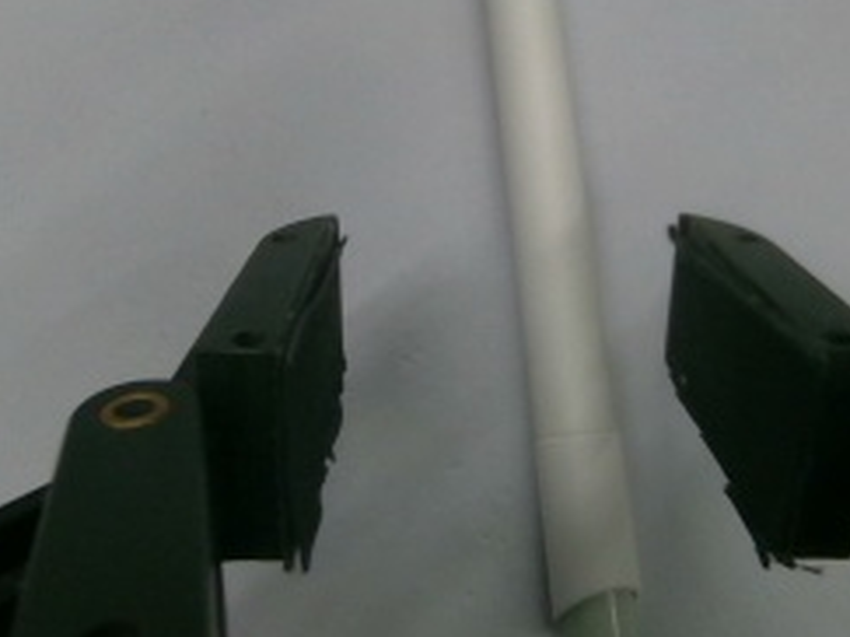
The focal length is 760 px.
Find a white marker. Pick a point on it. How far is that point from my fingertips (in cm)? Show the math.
Where the fingertips would meet: pixel (500, 274), depth ≈ 11.2 cm
White marker: pixel (575, 432), depth ≈ 11.3 cm
Forward = object depth − fingertip depth = 11.3 − 11.2 = 0.1 cm
Right of the fingertips ≈ 1.1 cm
Down from the fingertips ≈ 2.4 cm
Total distance = √(forward² + right² + down²) = √(0.1² + 1.1² + 2.4²) = 2.6 cm
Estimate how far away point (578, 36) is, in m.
0.142
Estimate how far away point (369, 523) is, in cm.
11.5
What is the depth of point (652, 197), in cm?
13.1
